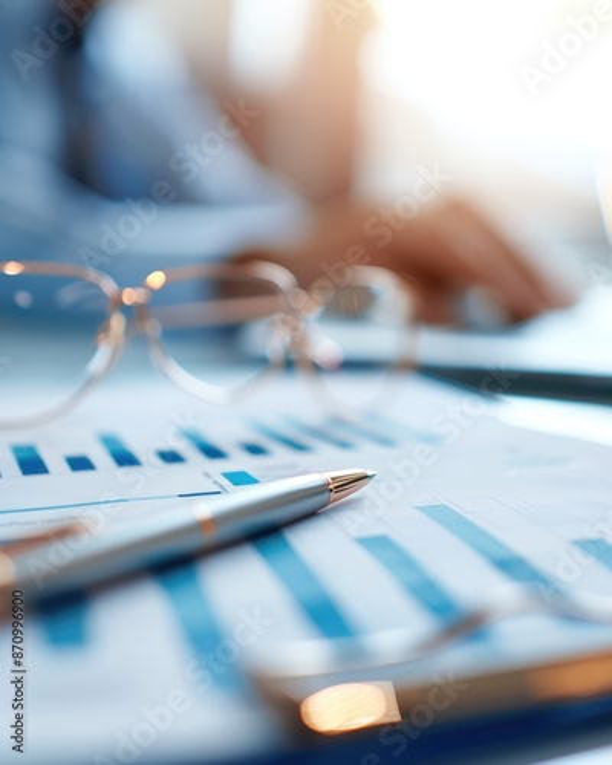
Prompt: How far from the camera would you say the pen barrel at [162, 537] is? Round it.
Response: 27 cm

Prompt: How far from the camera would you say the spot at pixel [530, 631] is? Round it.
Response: 25 cm

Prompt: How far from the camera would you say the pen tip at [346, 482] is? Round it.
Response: 31 cm

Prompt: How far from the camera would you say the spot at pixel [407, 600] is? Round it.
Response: 26 cm

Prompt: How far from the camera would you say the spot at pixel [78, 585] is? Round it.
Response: 25 cm

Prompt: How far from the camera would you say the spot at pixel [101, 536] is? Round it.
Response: 26 cm

